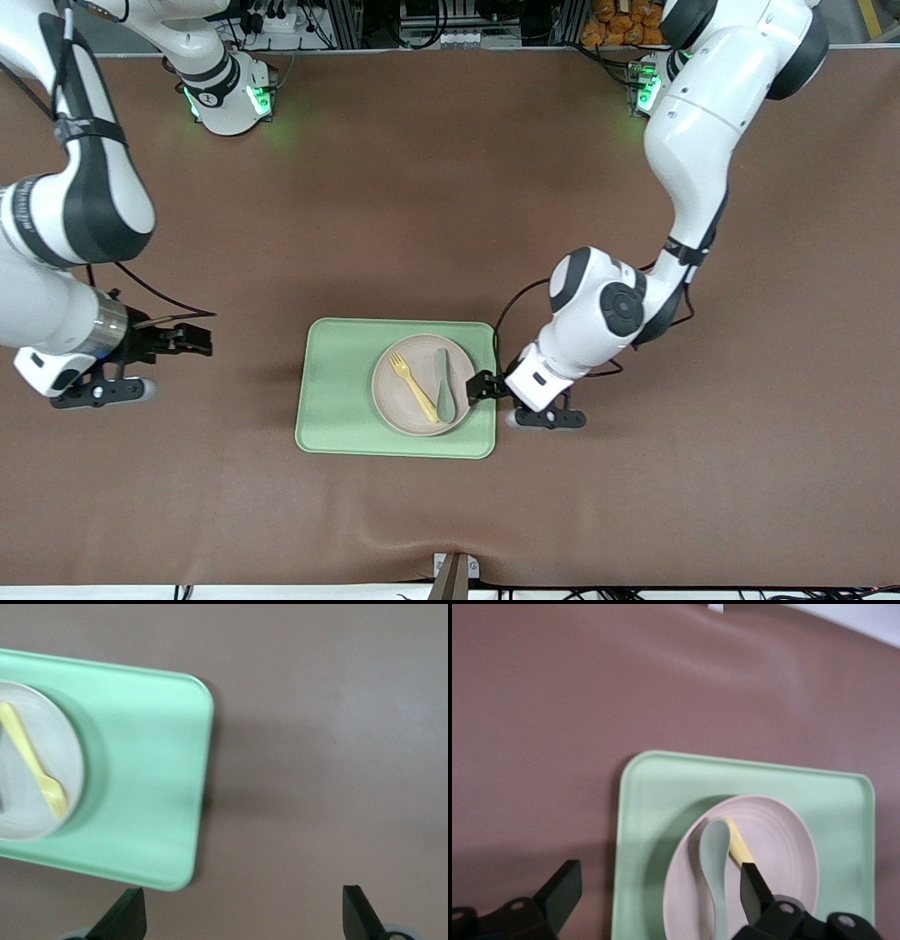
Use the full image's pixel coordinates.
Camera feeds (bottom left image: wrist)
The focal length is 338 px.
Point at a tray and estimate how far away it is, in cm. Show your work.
Pixel: (143, 795)
Endpoints: (74, 870), (103, 664)
Apparent size = sqrt((103 - 74)**2 + (870 - 664)**2) = 208 px
Real size ~ 27.0 cm
Distance = focal length * real size / apparent size = 338 * 27.0 / 208 = 43.9 cm
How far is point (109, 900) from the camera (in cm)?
44.6
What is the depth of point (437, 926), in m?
0.399
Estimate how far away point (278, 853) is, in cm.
40.9
